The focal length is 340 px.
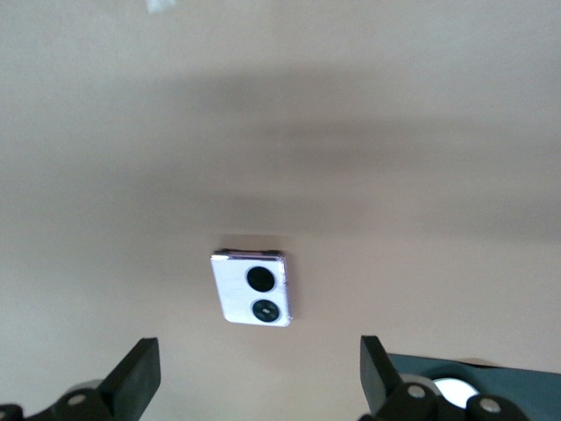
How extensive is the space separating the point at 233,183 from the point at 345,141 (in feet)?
0.360

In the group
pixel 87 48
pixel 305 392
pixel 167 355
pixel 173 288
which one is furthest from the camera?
pixel 167 355

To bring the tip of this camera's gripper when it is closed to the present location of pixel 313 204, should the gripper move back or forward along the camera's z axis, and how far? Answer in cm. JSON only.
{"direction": "forward", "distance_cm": 14.3}

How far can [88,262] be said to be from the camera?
409 millimetres

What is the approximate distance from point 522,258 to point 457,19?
19.8 centimetres

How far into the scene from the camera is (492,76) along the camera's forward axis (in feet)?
0.762

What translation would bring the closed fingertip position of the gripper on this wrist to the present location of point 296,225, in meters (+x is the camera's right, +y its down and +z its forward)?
(0.023, -0.051, 0.157)

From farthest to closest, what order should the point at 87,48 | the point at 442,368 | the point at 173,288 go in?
the point at 173,288, the point at 442,368, the point at 87,48

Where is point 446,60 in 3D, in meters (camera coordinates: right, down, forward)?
(0.114, -0.107, 0.234)

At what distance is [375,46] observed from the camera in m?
0.240

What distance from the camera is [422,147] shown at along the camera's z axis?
0.866 ft

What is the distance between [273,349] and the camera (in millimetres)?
406

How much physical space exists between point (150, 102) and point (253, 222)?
0.142 meters

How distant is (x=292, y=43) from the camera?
0.824 ft

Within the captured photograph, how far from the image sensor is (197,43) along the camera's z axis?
0.266 meters

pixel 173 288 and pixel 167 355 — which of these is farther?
pixel 167 355

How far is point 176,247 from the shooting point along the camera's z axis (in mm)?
367

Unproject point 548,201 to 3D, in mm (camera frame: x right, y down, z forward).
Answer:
(205, -10, 261)

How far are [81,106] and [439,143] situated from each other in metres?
0.318

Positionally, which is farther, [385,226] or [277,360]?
[277,360]

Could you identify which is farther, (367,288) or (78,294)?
(78,294)

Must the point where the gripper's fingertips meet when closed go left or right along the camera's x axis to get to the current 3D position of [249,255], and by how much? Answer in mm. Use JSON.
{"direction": "left", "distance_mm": 24}

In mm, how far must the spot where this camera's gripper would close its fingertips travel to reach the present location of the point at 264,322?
210

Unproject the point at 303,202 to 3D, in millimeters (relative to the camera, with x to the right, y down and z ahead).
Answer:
(19, -11, 309)

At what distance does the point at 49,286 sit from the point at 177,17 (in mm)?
386

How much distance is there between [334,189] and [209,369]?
31.1 centimetres

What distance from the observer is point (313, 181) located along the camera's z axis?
0.976 feet
